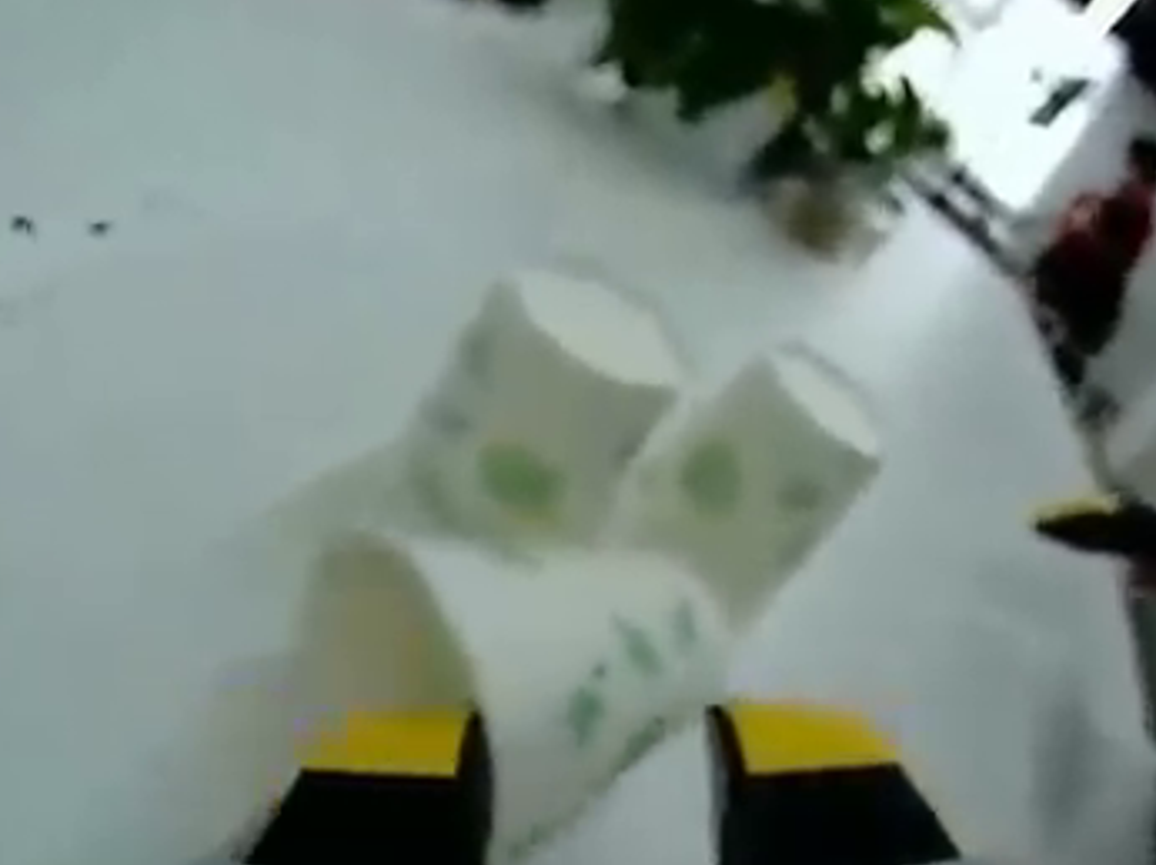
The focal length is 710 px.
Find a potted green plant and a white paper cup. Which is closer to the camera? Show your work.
Potted green plant: pixel (733, 8), depth ≈ 51.1 cm
White paper cup: pixel (562, 375), depth ≈ 16.1 cm
Compare the depths: 16.1 < 51.1
Answer: white paper cup
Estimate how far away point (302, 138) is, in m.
0.35
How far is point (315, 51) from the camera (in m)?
0.45
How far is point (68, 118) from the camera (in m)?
0.26
